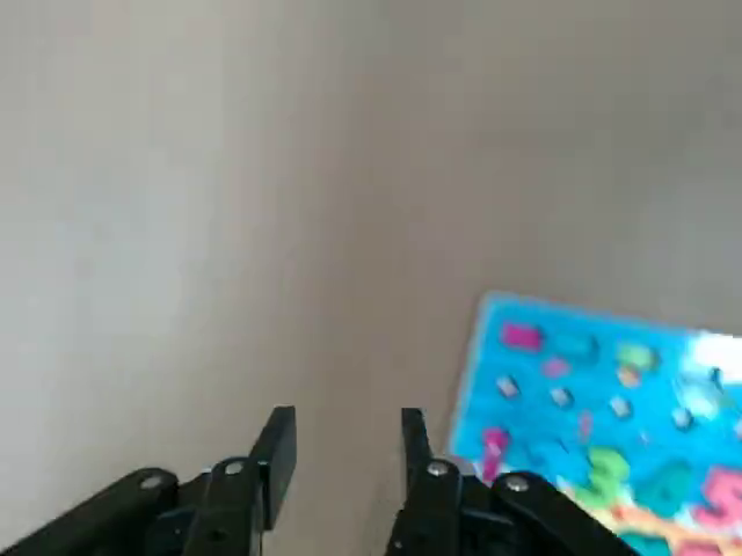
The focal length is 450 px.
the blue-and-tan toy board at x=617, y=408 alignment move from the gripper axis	Right by 0.155m, down by 0.039m
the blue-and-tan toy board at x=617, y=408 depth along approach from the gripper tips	0.114m
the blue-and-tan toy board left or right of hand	Right
